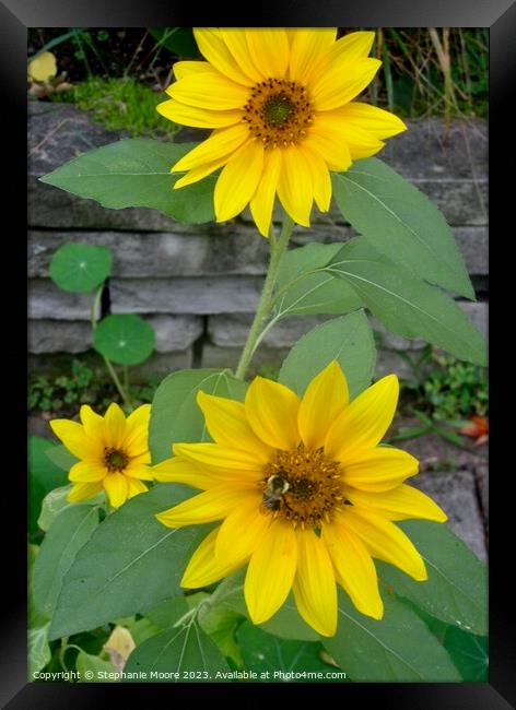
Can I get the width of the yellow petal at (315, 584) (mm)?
18 millimetres
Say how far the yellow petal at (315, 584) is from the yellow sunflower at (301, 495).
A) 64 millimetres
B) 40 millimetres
B)
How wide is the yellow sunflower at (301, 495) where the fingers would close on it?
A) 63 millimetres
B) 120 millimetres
B)
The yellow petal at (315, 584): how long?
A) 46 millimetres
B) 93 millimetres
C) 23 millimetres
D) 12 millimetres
A)
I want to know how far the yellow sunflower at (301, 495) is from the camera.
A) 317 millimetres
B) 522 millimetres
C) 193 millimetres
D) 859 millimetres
B)
